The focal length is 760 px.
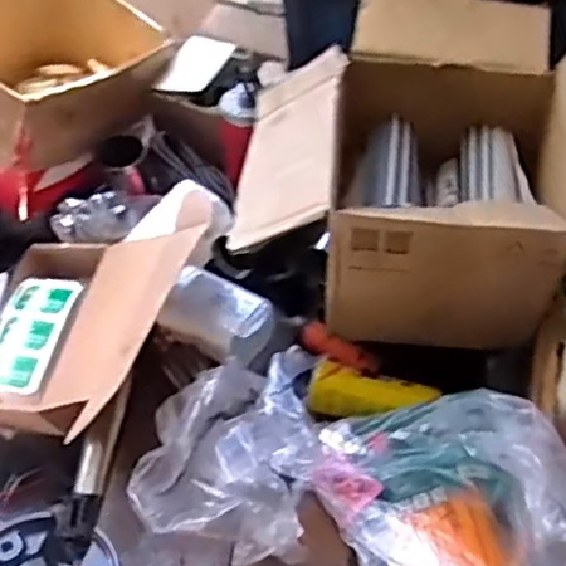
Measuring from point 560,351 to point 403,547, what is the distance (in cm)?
27.8

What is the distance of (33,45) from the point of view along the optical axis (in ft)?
4.614

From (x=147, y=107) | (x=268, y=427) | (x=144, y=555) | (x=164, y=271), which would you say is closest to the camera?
(x=144, y=555)

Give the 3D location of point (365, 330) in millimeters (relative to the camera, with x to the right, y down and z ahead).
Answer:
(99, 59, 900)

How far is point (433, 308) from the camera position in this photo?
0.880 meters

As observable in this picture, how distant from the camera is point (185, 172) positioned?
1233 mm

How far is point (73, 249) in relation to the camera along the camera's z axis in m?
1.095

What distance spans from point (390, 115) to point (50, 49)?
667mm

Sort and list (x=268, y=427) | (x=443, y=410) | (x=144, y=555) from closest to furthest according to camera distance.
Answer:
(x=144, y=555)
(x=443, y=410)
(x=268, y=427)

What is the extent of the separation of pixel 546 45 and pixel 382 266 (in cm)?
39.2

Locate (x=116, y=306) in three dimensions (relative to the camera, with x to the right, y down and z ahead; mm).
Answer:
(-205, 34, 956)

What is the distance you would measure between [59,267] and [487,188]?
58.5cm

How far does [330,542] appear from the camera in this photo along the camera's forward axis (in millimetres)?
841

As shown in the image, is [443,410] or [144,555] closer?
[144,555]

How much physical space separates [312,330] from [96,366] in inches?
11.03

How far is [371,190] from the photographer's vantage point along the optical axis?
951 mm

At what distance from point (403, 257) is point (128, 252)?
1.272 feet

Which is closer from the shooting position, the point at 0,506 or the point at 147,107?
the point at 0,506

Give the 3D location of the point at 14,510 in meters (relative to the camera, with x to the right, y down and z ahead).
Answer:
(-0.353, 0.300, 0.974)

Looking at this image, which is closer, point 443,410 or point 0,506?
point 443,410

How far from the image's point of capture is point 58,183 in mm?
1157

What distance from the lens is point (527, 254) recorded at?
0.808 m

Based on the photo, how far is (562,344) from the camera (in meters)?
0.828
